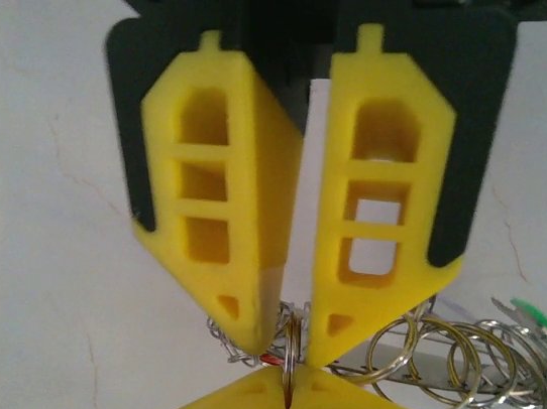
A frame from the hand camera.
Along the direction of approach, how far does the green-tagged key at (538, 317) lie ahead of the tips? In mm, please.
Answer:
124 millimetres
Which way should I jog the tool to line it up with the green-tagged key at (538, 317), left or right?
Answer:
Right
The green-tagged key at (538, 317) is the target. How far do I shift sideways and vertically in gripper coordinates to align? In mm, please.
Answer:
150 millimetres right, 71 millimetres down
